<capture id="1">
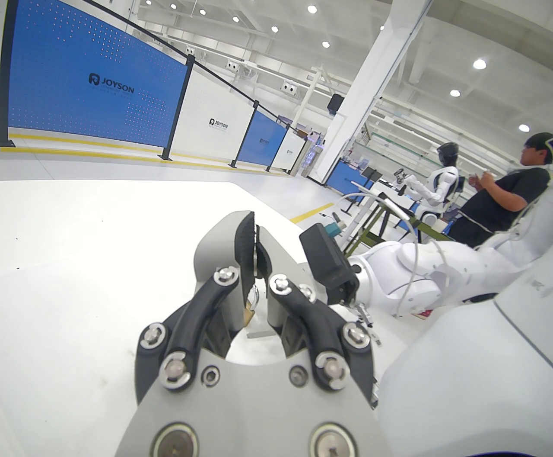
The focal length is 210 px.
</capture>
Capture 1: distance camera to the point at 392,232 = 5166 mm
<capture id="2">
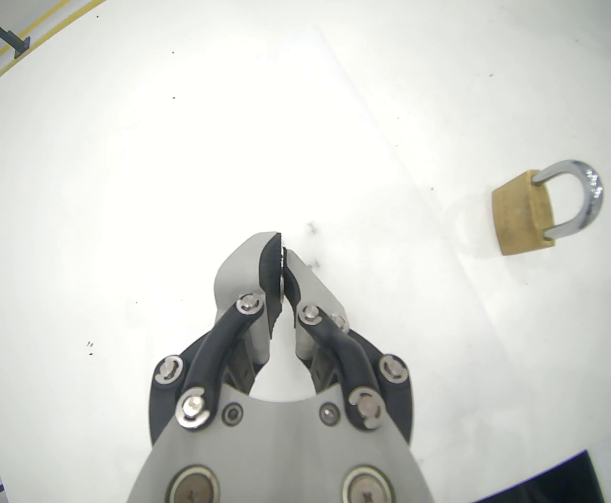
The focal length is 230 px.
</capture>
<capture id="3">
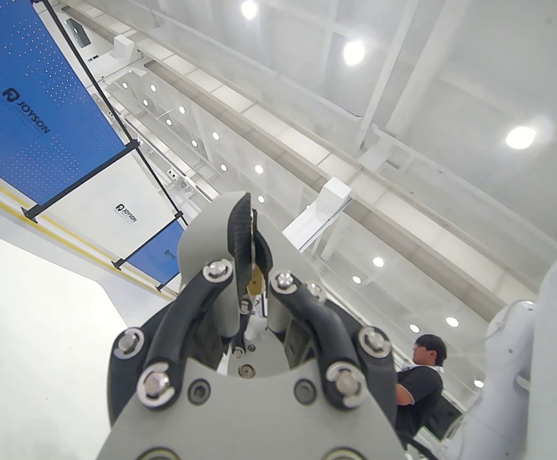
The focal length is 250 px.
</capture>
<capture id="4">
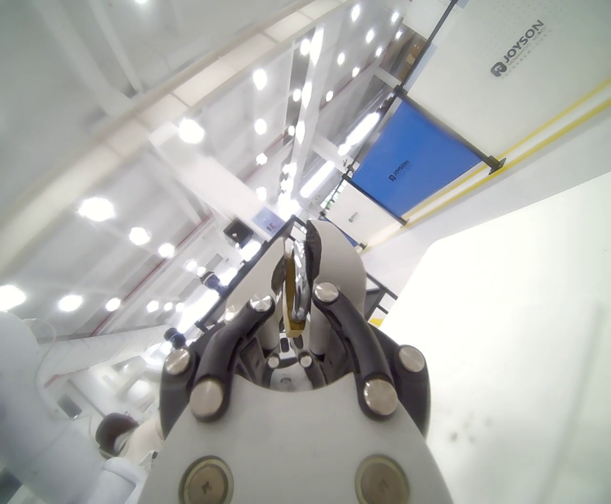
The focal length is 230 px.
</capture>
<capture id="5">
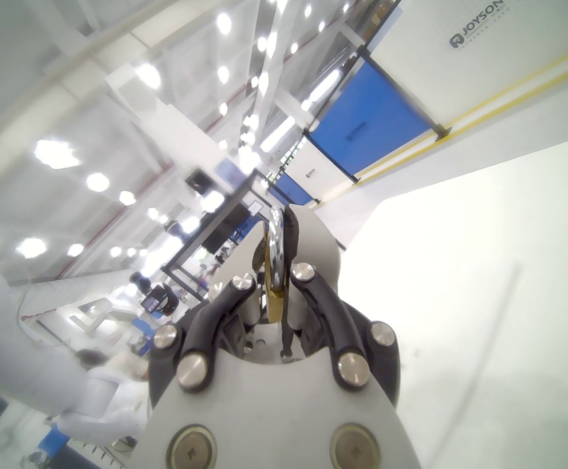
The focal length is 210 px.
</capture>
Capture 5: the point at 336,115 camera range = 2639 mm
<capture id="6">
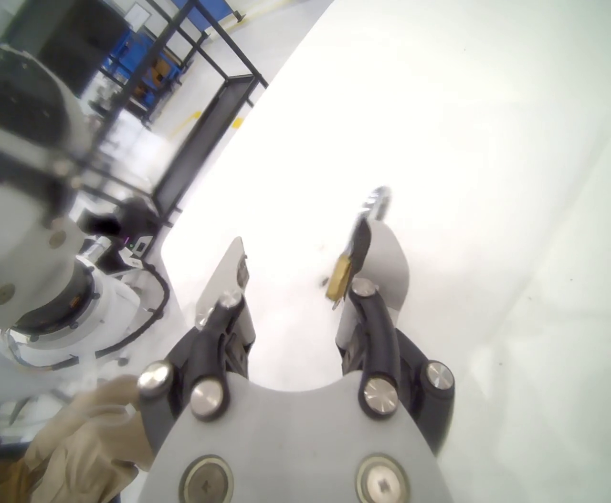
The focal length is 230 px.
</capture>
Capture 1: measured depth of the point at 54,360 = 178 mm
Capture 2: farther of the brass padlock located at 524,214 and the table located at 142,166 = The table
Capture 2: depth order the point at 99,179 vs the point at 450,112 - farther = The point at 99,179
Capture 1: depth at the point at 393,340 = 1688 mm
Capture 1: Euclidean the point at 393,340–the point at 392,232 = 4214 mm
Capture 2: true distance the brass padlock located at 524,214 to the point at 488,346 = 83 mm
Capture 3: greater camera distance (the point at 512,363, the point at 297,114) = The point at 297,114
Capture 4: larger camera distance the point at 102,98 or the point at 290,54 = The point at 290,54
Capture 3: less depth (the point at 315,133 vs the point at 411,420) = The point at 411,420
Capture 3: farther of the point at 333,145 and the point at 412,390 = The point at 333,145
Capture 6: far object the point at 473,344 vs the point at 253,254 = The point at 253,254
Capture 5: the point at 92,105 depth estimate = 2898 mm
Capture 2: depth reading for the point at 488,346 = 135 mm
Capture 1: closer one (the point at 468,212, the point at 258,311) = The point at 258,311
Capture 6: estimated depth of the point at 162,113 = 2847 mm
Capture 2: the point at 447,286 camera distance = 144 mm
